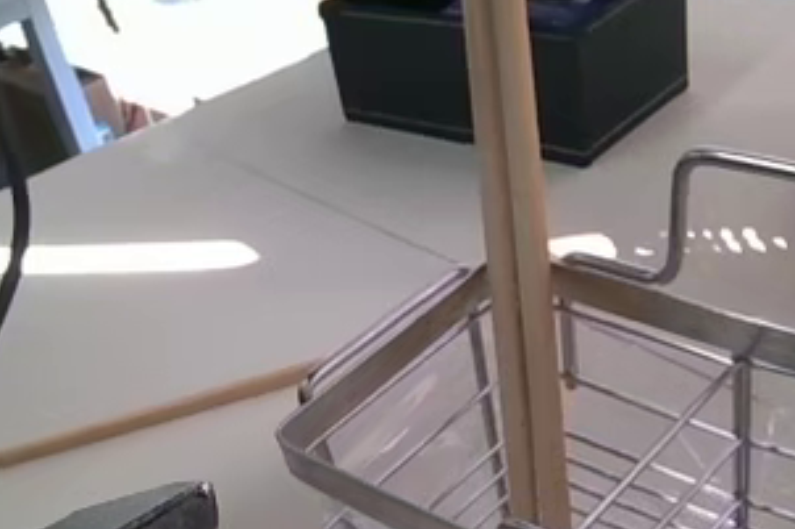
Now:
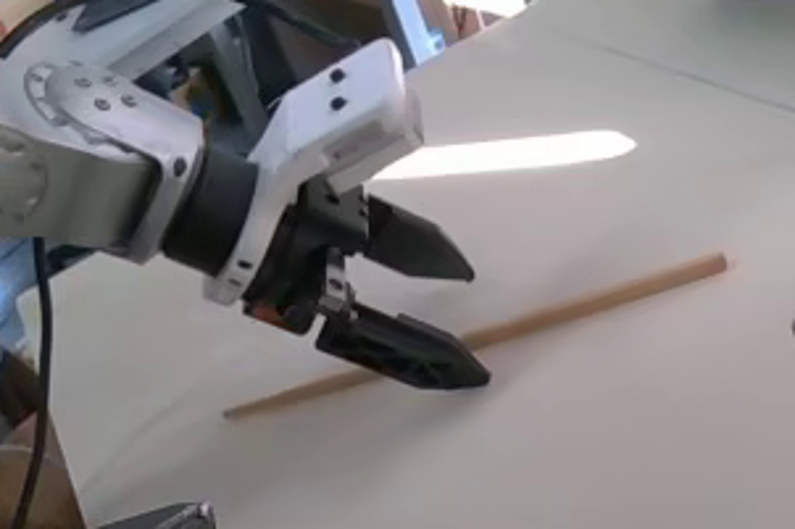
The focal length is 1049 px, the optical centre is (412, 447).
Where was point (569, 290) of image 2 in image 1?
[183, 389]
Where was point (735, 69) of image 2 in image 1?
[349, 195]
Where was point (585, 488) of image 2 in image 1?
out of view
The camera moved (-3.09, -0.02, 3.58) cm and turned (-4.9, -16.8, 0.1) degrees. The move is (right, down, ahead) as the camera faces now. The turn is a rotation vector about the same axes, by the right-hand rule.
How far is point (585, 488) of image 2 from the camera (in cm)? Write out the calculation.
Match in image 1: out of view, so can't triangulate
Estimated depth: about 36.8 cm
